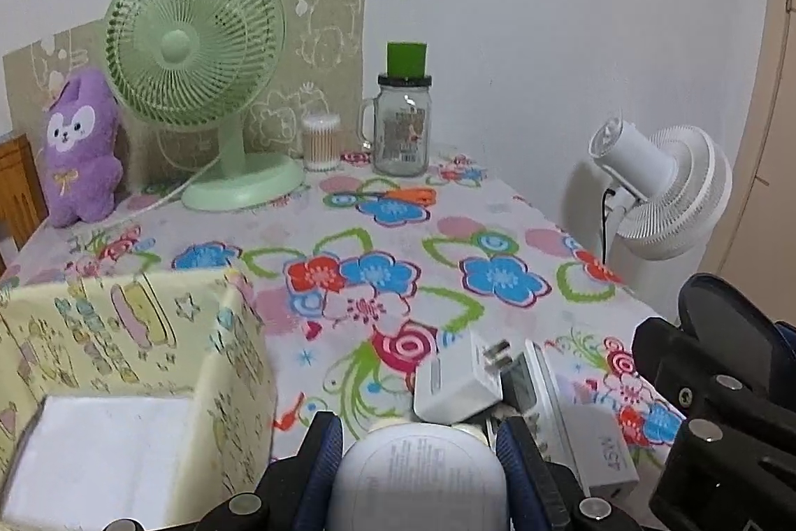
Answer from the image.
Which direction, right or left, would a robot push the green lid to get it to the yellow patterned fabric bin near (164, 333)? Left.
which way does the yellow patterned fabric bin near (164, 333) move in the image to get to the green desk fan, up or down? Up.
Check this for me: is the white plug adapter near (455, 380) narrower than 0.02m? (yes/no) No.
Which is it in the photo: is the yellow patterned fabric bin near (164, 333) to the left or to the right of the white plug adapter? Left.
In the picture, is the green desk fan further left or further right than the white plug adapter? Left.
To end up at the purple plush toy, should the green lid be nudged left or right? Left.
